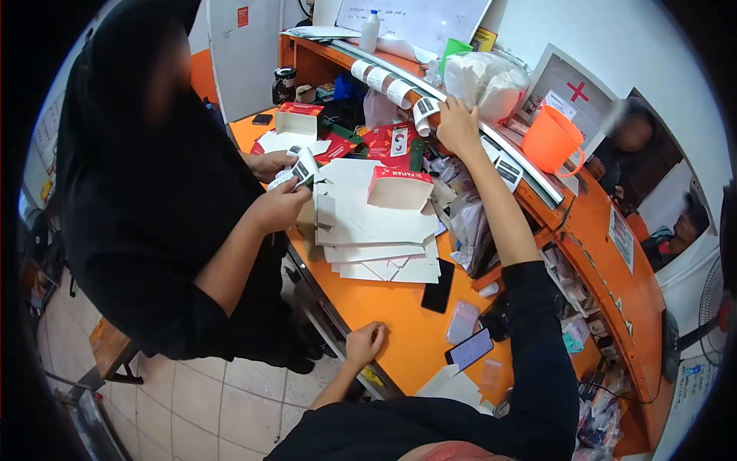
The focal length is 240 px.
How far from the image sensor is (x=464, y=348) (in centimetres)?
58.6

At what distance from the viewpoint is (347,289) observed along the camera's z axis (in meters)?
0.627

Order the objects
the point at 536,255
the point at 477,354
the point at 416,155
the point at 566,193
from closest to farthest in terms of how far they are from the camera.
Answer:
the point at 536,255 → the point at 566,193 → the point at 477,354 → the point at 416,155

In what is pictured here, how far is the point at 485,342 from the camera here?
0.605m

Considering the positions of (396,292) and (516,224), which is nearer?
(516,224)

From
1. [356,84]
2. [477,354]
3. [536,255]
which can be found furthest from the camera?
[356,84]

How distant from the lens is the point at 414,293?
0.654 meters

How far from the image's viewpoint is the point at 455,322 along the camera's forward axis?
0.627 metres

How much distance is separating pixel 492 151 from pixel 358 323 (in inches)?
20.37

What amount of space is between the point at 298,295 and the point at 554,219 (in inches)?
37.96

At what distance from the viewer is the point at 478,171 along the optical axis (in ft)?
1.177

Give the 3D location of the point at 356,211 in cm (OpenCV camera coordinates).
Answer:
(-7.2, -8.4, 69.5)

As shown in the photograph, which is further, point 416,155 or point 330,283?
point 416,155

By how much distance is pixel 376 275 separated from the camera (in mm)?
624

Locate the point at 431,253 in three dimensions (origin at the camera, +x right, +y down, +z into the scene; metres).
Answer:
(0.155, 0.041, 0.704)

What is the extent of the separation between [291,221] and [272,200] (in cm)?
5.4

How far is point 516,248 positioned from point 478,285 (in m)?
0.434

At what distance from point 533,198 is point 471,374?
1.621 feet

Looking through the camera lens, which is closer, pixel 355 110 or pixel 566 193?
pixel 566 193

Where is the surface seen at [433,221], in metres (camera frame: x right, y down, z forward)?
(0.170, -0.060, 0.755)

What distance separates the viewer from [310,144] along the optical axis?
0.813 m

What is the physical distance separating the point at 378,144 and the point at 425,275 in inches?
22.24

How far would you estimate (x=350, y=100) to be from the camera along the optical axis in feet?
3.323
